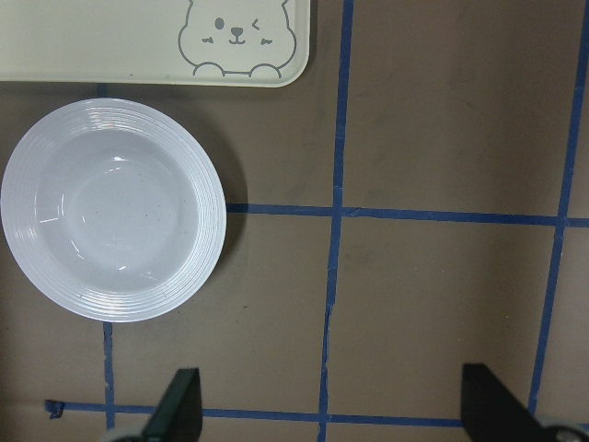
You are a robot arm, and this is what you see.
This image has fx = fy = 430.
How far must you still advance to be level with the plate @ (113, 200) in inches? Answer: 11.5 in.
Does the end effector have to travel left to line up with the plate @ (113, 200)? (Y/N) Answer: Y.
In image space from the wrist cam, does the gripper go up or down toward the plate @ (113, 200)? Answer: Up.
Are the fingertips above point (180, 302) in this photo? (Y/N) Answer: N.
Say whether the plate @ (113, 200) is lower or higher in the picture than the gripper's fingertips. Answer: Higher.
